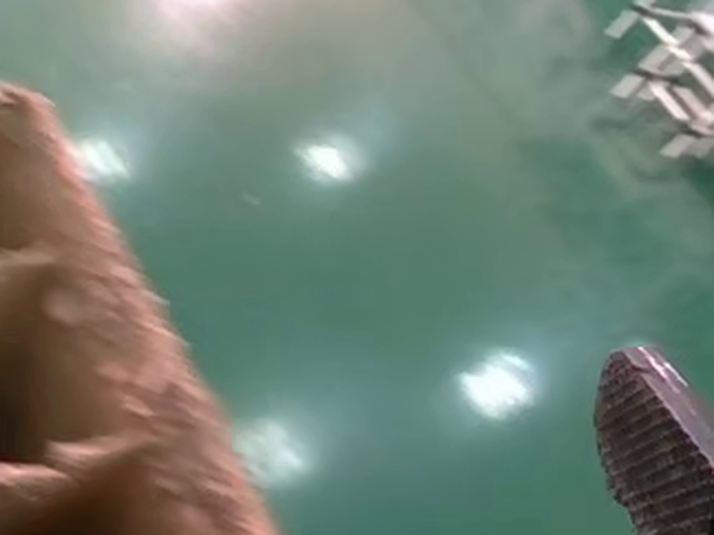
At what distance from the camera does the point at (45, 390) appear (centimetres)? 41.3 centimetres
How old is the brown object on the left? I can't tell its age from a photo.
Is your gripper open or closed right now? Can't tell; only one finger is clearly visible.
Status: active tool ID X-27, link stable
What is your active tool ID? X-27
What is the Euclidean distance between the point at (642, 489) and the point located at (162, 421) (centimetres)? 26.3 centimetres
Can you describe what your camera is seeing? I see a shiny green surface with bright light reflections, a rough brown object on the left, a dark ridged gripper finger at the lower right, and a pale slatted structure in the top right corner.
